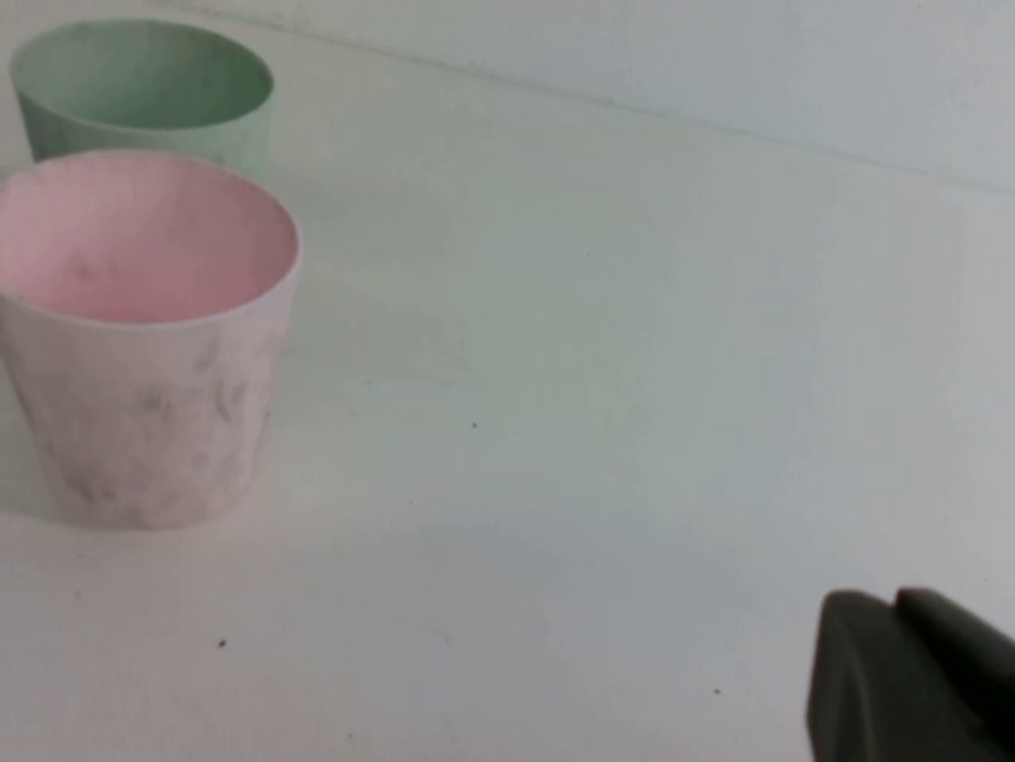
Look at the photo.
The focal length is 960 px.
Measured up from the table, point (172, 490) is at 2.2 cm.
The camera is 22.9 cm above the table.
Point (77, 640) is 0.0 cm above the table.
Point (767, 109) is 1.6 cm above the table.
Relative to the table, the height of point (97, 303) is 4.4 cm.
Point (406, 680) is 0.0 cm above the table.
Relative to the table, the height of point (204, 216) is 7.2 cm.
